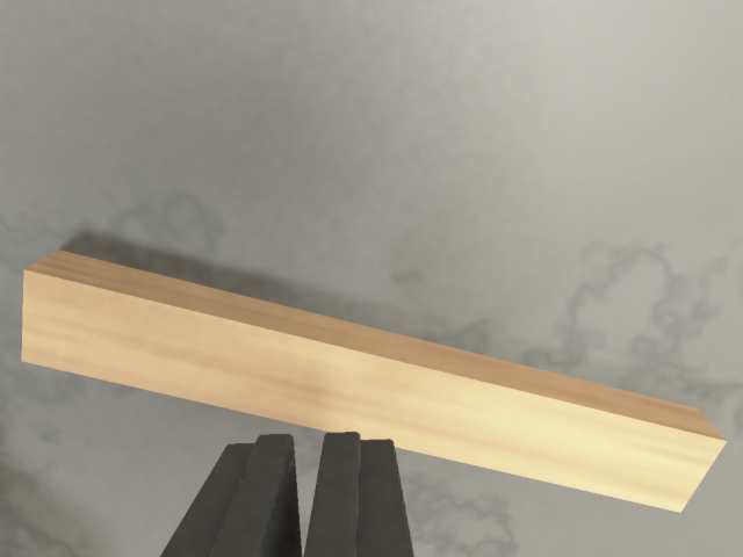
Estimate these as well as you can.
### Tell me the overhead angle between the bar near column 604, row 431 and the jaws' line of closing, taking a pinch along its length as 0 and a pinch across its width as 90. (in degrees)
17

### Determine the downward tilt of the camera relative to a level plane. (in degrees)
68

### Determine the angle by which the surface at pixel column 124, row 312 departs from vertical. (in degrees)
90

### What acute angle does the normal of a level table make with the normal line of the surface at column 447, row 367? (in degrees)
89

